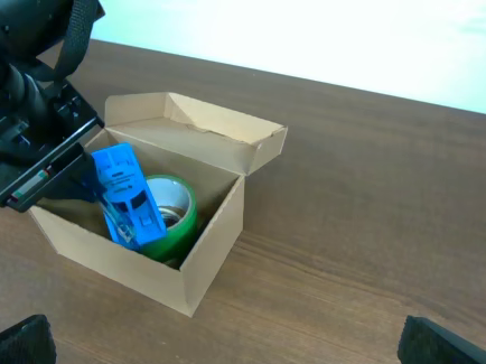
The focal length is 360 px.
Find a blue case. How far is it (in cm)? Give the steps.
Location: (134, 220)
Edges: (105, 205), (148, 187)
Span in pixels = √((148 − 105)² + (205 − 187)²) = 47 px
Physical span ≈ 4.7 cm
Depth = focal length × physical span / span in pixels = 360 × 4.7 / 47 = 36.0 cm
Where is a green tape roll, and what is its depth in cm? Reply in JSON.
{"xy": [174, 195], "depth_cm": 43.1}
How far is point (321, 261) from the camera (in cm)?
44.3
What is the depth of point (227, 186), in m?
0.42
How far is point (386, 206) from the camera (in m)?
0.50
